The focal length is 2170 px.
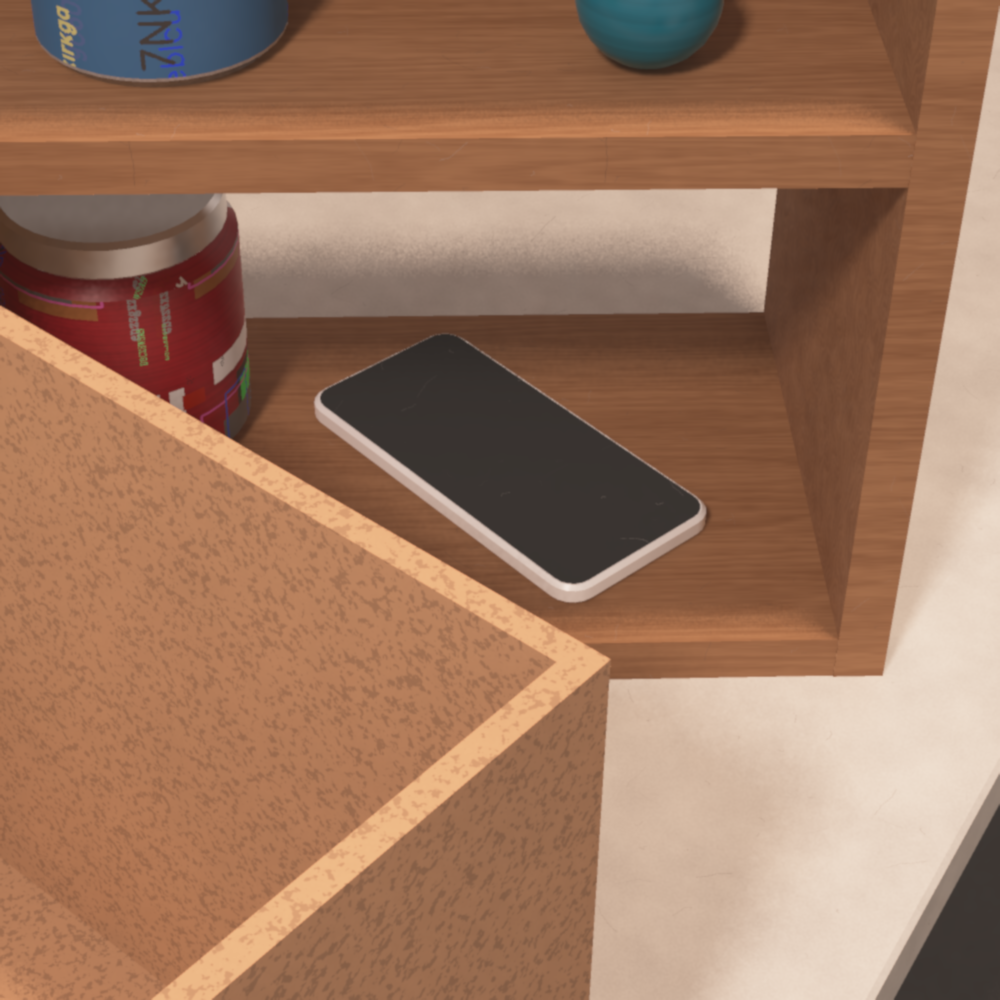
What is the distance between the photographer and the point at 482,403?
2.653 ft

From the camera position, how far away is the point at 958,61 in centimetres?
58.7

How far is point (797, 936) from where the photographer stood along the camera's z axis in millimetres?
649

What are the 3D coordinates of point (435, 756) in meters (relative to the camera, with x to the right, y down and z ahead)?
(-0.014, 0.055, 0.469)

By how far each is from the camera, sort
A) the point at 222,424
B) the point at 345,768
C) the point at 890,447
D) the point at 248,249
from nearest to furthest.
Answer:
the point at 345,768 < the point at 890,447 < the point at 222,424 < the point at 248,249

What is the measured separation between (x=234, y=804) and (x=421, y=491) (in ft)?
0.809

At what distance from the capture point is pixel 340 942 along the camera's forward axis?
38.7 centimetres

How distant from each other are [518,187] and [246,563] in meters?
0.173

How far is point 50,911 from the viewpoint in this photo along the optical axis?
0.649 meters

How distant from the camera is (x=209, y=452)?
0.472 metres

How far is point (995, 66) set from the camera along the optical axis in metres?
1.066

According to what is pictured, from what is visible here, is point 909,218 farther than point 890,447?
No

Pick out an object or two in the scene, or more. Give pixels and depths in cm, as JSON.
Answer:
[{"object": "phone", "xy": [511, 466], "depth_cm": 78.0}]

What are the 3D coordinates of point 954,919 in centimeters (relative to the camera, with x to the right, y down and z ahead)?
(30.6, 28.2, 146.0)

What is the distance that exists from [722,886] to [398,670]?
23.5 centimetres

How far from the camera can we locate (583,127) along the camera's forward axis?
603 millimetres

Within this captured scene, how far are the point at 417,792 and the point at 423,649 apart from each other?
60 mm

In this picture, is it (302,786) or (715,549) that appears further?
(715,549)
